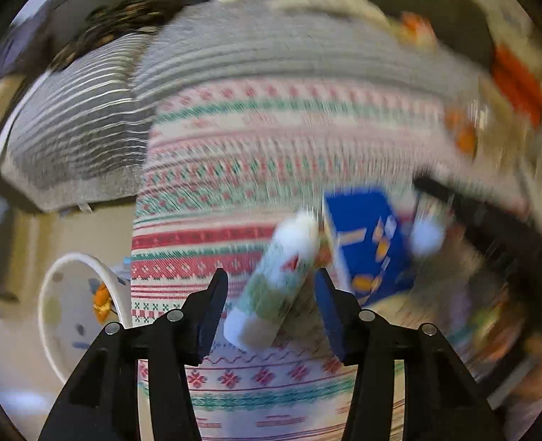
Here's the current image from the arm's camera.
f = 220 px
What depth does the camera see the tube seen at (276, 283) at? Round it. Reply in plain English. About 14 cm from the camera.
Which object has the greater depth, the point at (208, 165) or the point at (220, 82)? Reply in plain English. The point at (220, 82), it's more distant.
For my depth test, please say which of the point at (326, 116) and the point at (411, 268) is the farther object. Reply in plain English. That would be the point at (326, 116).
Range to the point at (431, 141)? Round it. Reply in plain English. It's roughly 26 cm from the lens.
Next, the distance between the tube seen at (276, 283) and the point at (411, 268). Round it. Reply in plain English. Estimated: 13 cm.
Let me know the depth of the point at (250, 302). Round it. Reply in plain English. Around 14 cm.
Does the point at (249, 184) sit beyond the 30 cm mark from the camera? no
